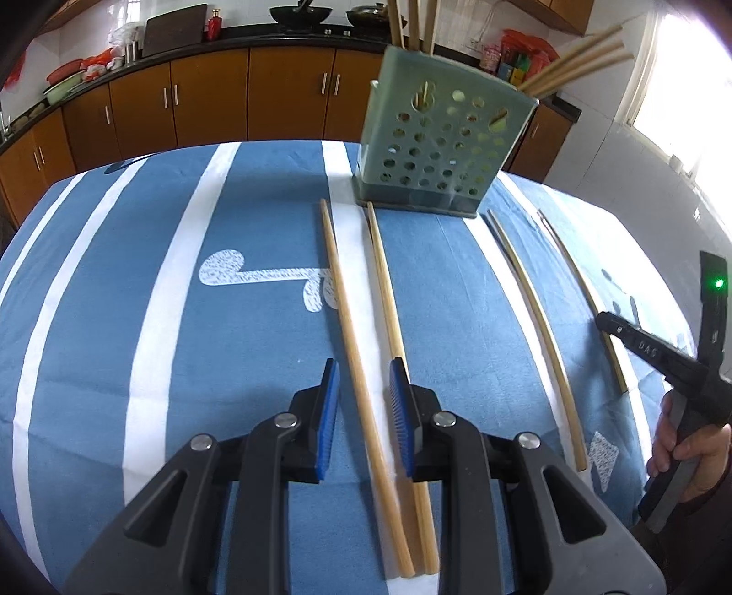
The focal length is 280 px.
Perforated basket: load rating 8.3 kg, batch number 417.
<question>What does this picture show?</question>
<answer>A gripper reaches over a kitchen table with a striped cloth, where several wooden sticks lie near a perforated basket holding more sticks, while a hand holds a black device at the right.</answer>
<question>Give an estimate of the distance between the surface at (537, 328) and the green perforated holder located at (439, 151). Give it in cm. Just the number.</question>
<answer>16.0</answer>
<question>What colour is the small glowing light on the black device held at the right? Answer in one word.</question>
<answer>Green</answer>
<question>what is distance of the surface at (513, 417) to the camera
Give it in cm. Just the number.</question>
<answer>14.2</answer>
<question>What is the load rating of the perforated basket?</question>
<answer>The perforated basket has a load rating of 8.3 kg.</answer>
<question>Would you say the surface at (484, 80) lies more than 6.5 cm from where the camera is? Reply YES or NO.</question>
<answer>YES.</answer>
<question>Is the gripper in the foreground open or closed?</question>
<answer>The gripper is open.</answer>
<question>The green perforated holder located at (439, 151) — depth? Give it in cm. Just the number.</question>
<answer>19.9</answer>
